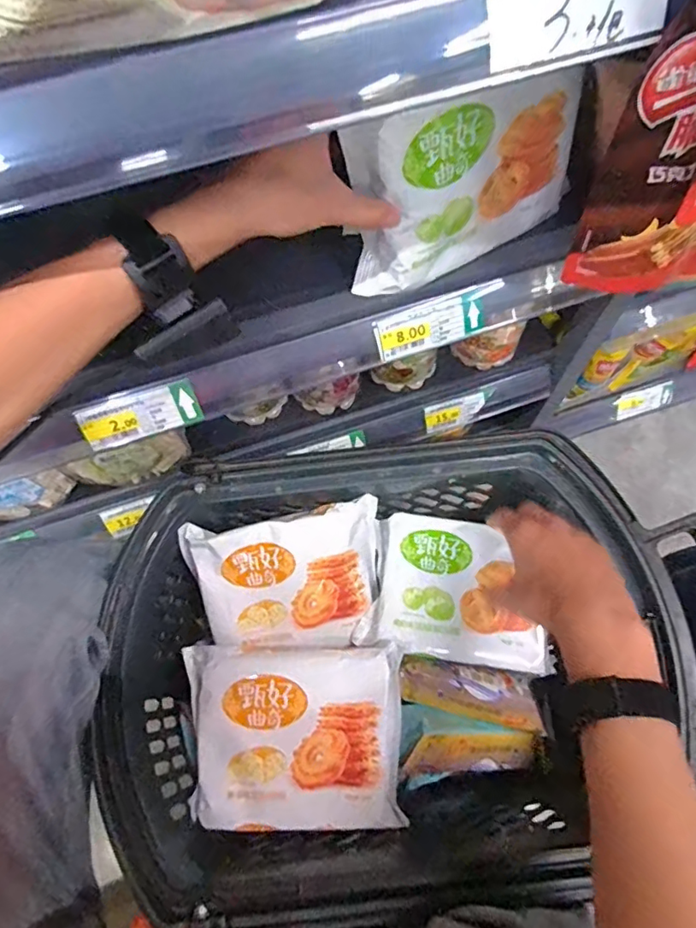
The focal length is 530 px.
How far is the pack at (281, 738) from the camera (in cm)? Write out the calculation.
Opposite edges: (194, 734), (401, 734)
Physical span ≈ 18.8 cm
Span in pixels = 401 - 194 = 207 px
Depth = focal length * physical span / span in pixels = 530 * 18.8 / 207 = 48.1 cm
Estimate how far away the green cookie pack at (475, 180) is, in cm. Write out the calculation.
Opposite edges: (342, 153), (582, 89)
Physical span ≈ 18.5 cm
Span in pixels = sqrt((582 - 342)^2 + (153 - 89)^2) = 248 px
Depth = focal length * physical span / span in pixels = 530 * 18.5 / 248 = 39.5 cm
